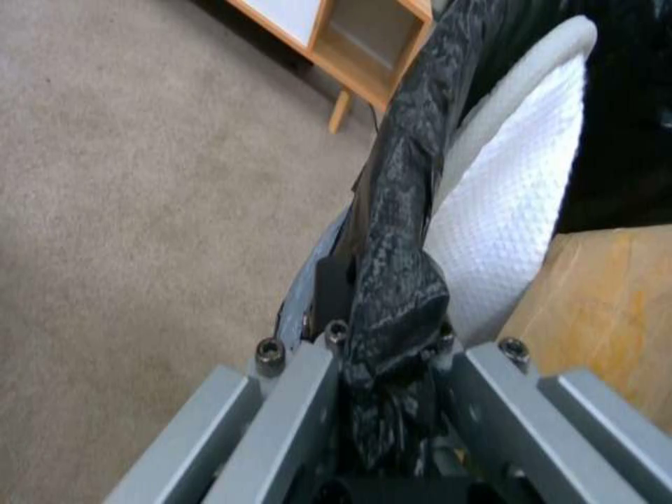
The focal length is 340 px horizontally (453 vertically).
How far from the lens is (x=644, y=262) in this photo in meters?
0.122

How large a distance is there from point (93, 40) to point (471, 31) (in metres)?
1.052

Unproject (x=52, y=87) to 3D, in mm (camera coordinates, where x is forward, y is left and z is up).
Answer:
(719, 604, 257)

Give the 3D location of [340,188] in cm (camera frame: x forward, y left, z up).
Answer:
(100.4, -1.1, 13.4)

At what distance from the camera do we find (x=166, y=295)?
598mm

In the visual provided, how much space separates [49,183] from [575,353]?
2.565 ft

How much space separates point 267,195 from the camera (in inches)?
33.32

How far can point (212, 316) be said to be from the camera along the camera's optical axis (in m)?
0.617

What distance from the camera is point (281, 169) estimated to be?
925mm

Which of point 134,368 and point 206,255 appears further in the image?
point 206,255

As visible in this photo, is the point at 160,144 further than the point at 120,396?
Yes

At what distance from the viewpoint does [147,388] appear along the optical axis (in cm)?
51.0

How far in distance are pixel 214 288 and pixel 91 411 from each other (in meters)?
0.240

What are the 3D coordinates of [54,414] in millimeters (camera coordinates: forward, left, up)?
(445, 373, -164)

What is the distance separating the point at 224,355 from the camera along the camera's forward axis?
58.7cm

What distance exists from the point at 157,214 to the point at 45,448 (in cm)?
34.7

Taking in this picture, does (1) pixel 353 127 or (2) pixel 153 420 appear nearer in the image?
(2) pixel 153 420

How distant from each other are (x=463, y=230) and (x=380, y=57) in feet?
4.103

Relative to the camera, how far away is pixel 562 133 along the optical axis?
0.421ft

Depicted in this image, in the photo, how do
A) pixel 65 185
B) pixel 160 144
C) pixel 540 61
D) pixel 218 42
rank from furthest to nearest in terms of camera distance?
pixel 218 42 > pixel 160 144 > pixel 65 185 > pixel 540 61

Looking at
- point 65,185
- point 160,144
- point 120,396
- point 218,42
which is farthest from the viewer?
point 218,42

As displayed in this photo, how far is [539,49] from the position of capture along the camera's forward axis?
0.392 feet

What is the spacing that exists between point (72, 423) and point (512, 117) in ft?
1.859
